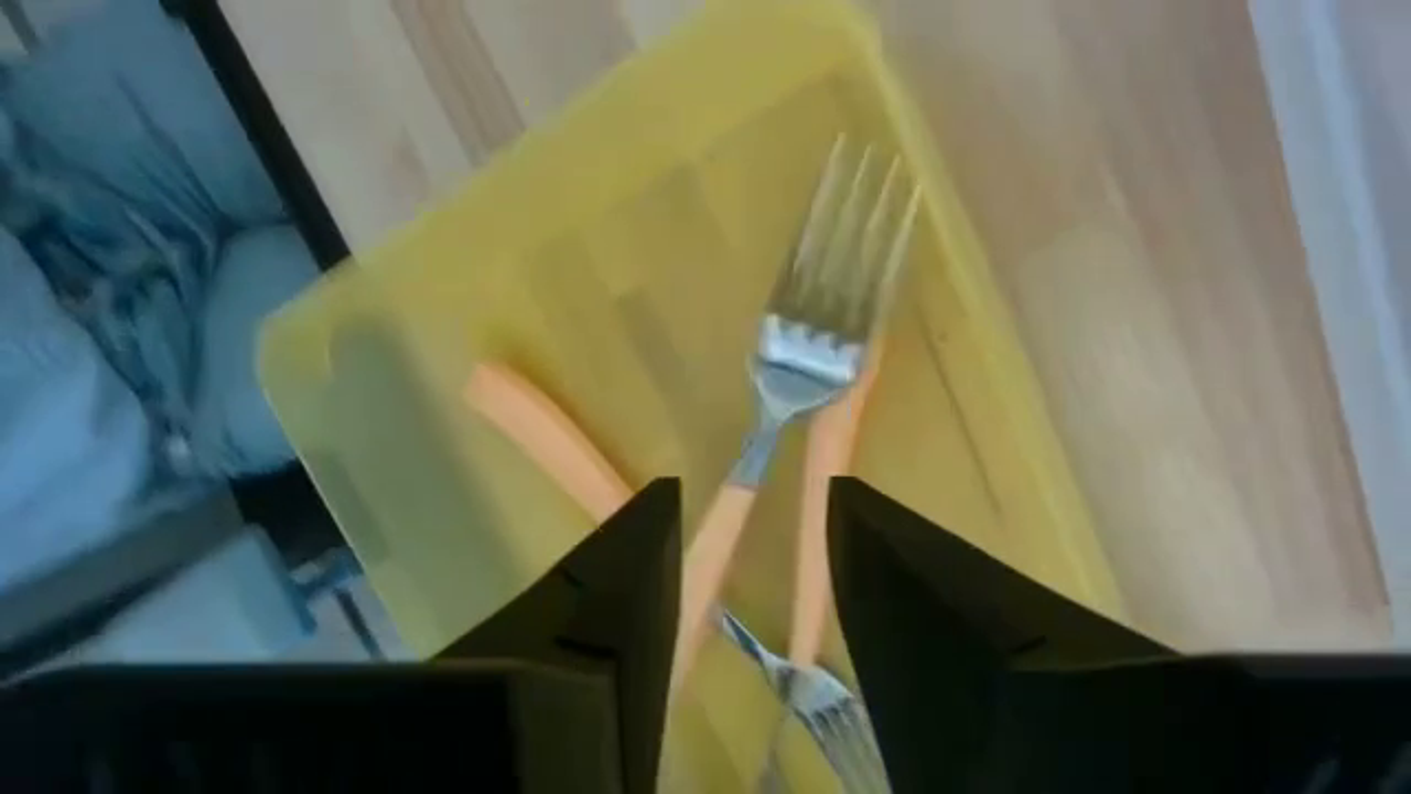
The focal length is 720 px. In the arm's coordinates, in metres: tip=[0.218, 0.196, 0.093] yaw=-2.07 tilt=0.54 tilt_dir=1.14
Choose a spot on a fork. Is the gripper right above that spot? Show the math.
Fork: pixel (830, 296)
Where the gripper would land: (925, 349)
Offset right in the picture ≈ -0.024 m
Offset up in the picture ≈ 0.011 m
Picture right, in the arm's axes = (cos(yaw), sin(yaw)) = (cos(-2.07), sin(-2.07)) = (-0.479, -0.878)
Picture up, in the arm's axes = (-sin(yaw), cos(yaw)) = (0.878, -0.479)
Move = offset right * picture right + offset up * picture up = -0.024 * (-0.479, -0.878) + 0.011 * (0.878, -0.479) = (0.021, 0.016) m
Target = tip + move = (0.218, 0.196) + (0.021, 0.016) = (0.239, 0.212) m
Distance to move = sqrt(0.021^2 + 0.016^2) = 0.026 m
Lined up (within 0.02 m)? 0.026 >= 0.02, so no
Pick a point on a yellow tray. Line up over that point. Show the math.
Yellow tray: pixel (585, 274)
Where the gripper would land: (925, 349)
Offset right in the picture ≈ -0.101 m
Offset up in the picture ≈ 0.008 m
Picture right, in the arm's axes = (cos(yaw), sin(yaw)) = (cos(-2.07), sin(-2.07)) = (-0.479, -0.878)
Picture up, in the arm's axes = (-sin(yaw), cos(yaw)) = (0.878, -0.479)
Move = offset right * picture right + offset up * picture up = -0.101 * (-0.479, -0.878) + 0.008 * (0.878, -0.479) = (0.055, 0.085) m
Target = tip + move = (0.218, 0.196) + (0.055, 0.085) = (0.273, 0.281) m
Distance to move = sqrt(0.055^2 + 0.085^2) = 0.101 m
Already lined up (within 0.02 m)? 0.101 >= 0.02, so no
